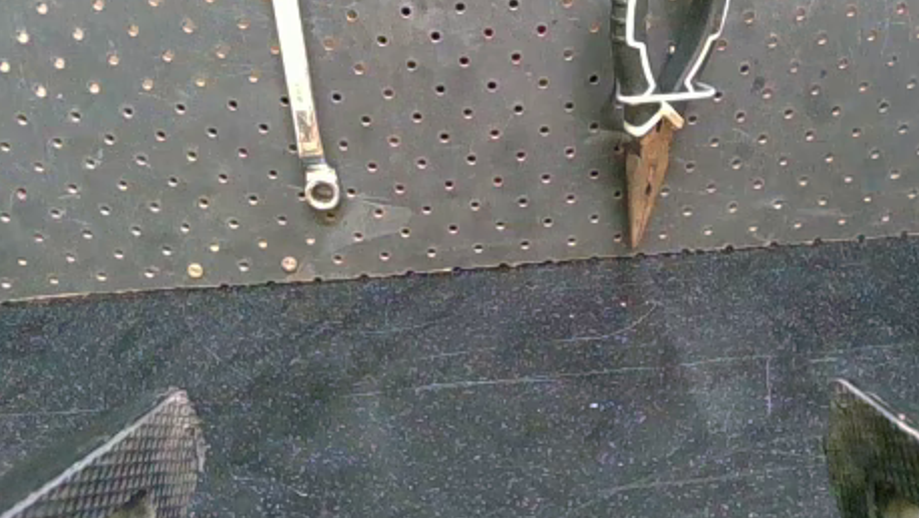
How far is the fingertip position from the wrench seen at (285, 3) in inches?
Something like 10.3 inches.
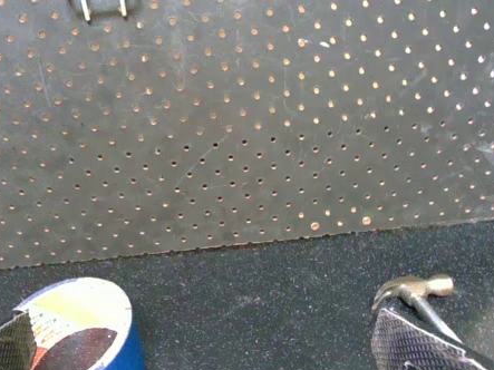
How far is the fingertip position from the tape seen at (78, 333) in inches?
Something like 8.4 inches.
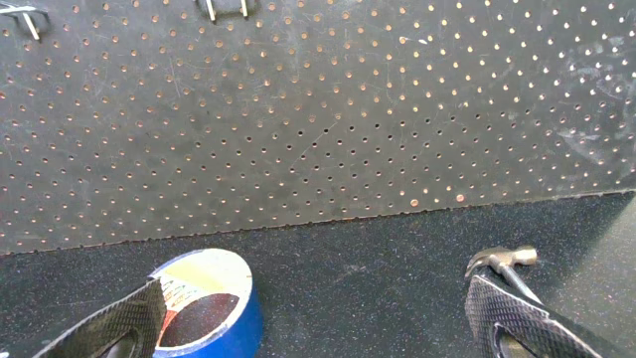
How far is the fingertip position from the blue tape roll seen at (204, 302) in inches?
Something like 8.4 inches.
